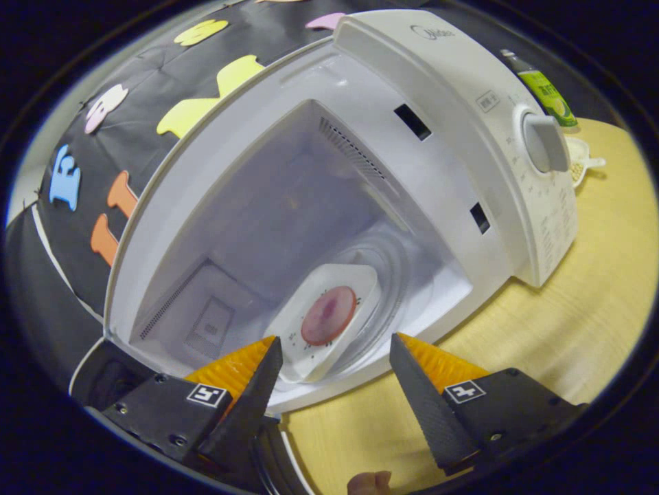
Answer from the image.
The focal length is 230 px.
Query: Looking at this photo, is pixel <165, 142> or pixel <389, 109> farther from where the picture was taken? Answer in a sentence.
Result: Of pixel <165, 142> and pixel <389, 109>, the camera is farther from pixel <165, 142>.
Query: What's the distance to pixel <249, 226> from the camera position? Answer in a sentence.
Result: The distance from the camera to pixel <249, 226> comes out to 15.3 inches.
Query: Please estimate how far pixel <498, 212> lies from pixel <389, 109>. Answer in a sentence.
Result: The real-world distance between pixel <498, 212> and pixel <389, 109> is approximately 3.9 inches.
Query: What is the distance between the camera and pixel <498, 212>? Answer in a sentence.
Result: In camera coordinates, pixel <498, 212> has a depth of 4.5 inches.
